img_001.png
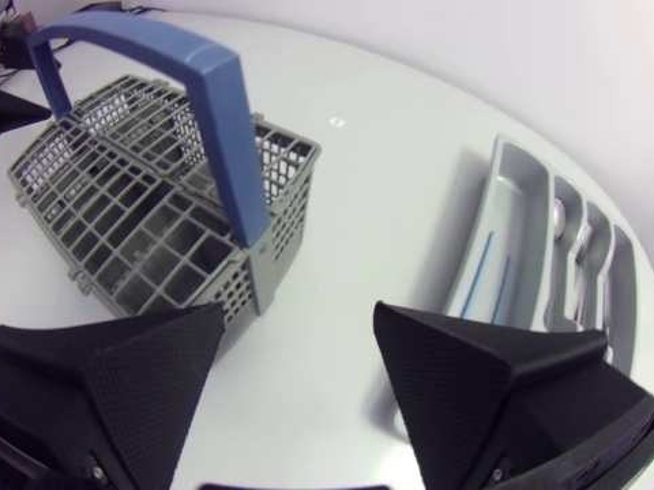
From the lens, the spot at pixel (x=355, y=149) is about 36.1 cm away.
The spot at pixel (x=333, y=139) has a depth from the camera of 36.6 cm.
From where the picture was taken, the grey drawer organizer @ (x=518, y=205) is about 35.0 cm away.
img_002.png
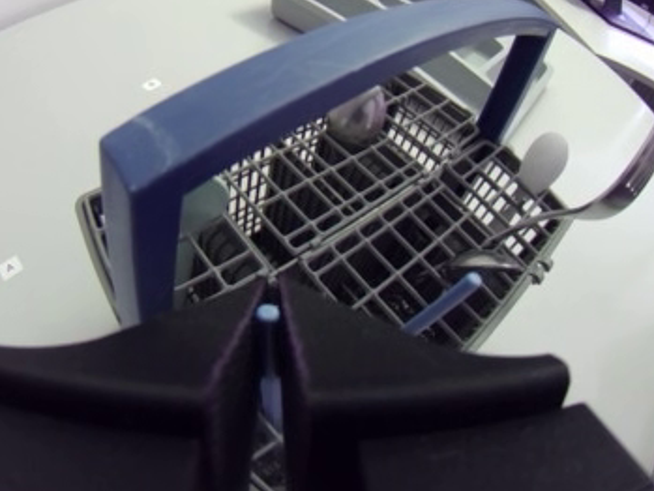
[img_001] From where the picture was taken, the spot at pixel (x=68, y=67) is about 43.9 cm away.
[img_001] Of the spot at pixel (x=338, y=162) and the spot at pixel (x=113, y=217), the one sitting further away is the spot at pixel (x=338, y=162).
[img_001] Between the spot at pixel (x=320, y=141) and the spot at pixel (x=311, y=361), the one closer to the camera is the spot at pixel (x=311, y=361).
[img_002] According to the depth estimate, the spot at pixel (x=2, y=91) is 33.1 cm from the camera.
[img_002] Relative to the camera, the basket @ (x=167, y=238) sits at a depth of 7.6 cm.
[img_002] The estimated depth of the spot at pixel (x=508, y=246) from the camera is 20.3 cm.
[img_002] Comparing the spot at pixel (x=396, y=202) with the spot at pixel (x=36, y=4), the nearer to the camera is the spot at pixel (x=396, y=202).
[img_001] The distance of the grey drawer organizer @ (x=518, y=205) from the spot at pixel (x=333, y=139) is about 25.9 cm.
